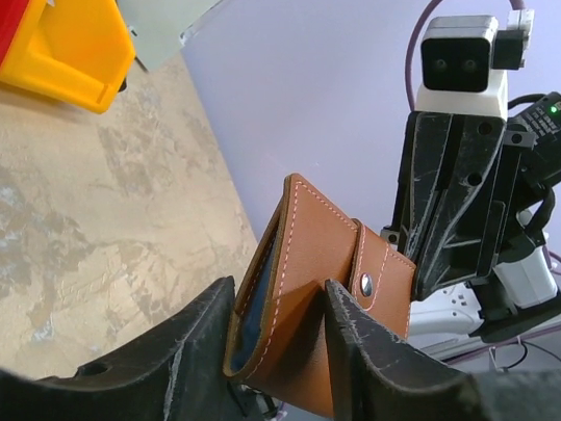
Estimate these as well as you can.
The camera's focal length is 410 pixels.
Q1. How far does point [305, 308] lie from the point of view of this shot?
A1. roughly 139 millimetres

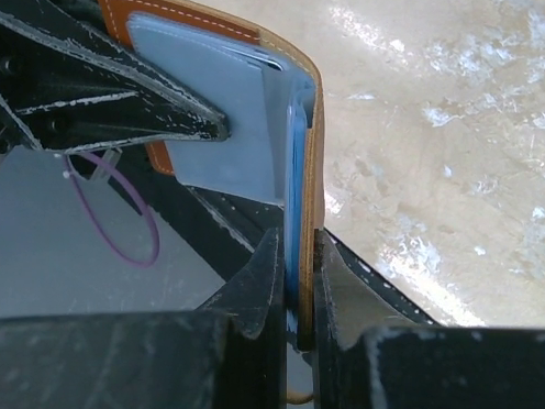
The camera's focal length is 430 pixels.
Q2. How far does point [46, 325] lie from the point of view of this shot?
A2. roughly 35 millimetres

